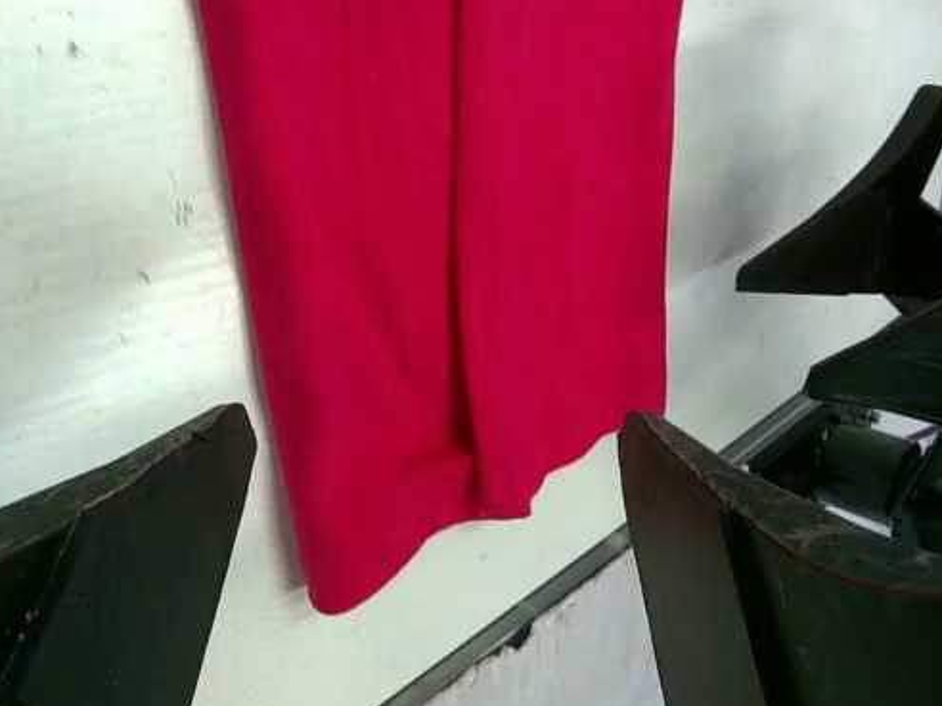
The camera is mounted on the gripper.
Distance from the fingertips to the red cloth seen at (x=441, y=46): 0.138 m.
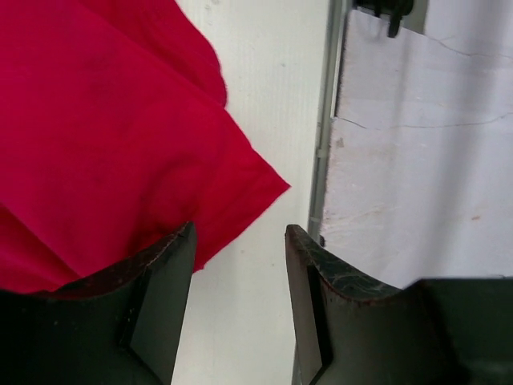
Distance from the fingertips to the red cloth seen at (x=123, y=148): 0.074 m.
